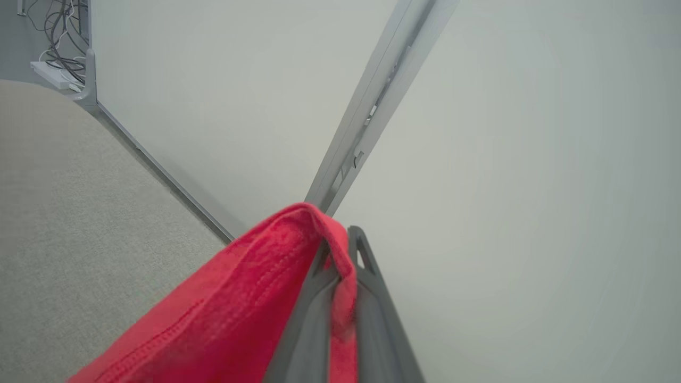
Between the spot at pixel [98, 46] and the spot at pixel [555, 44], the one that comes first in depth is the spot at pixel [555, 44].
The range from the camera to the spot at pixel [502, 48] is 0.325 m.
Of the spot at pixel [201, 99] and the spot at pixel [251, 61], the more remote from the camera is the spot at pixel [201, 99].
distance from the spot at pixel [201, 99] to the spot at pixel [251, 61] is roughly 0.175 m
In the real scene, the spot at pixel [98, 46] and the spot at pixel [555, 44] are separated by 1.115 m, point to point.
